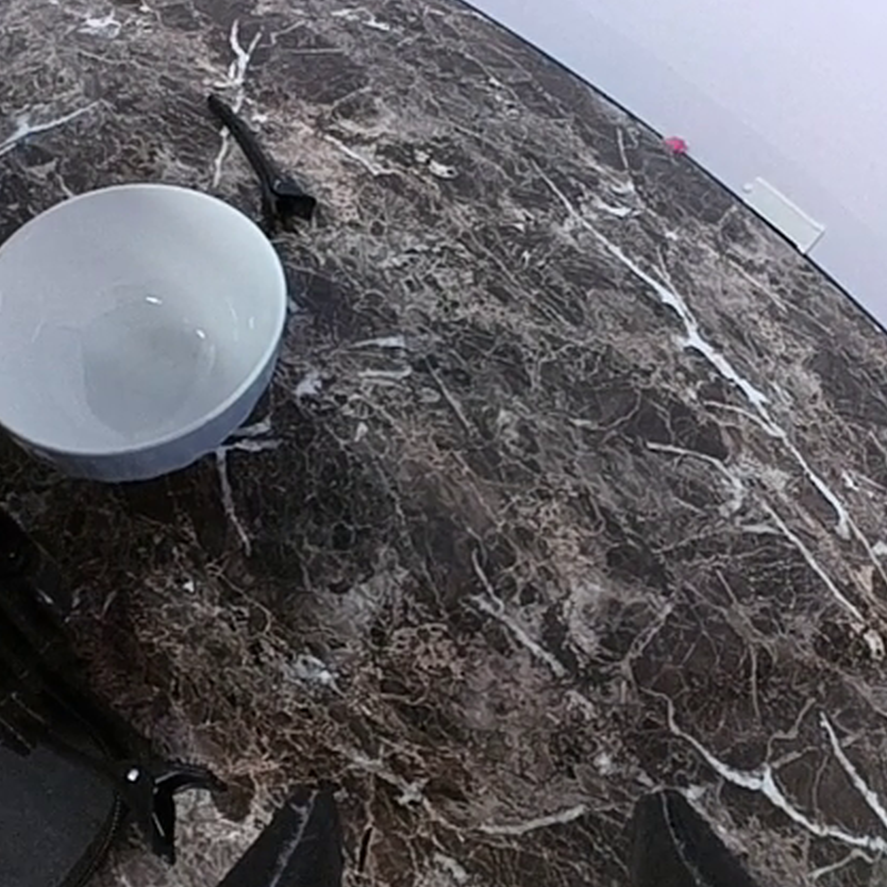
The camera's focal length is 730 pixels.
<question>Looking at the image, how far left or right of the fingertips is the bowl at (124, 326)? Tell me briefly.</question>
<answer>Maybe 0.148 meters left.</answer>
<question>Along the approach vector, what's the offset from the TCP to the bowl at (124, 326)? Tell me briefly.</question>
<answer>It's 0.203 meters.</answer>
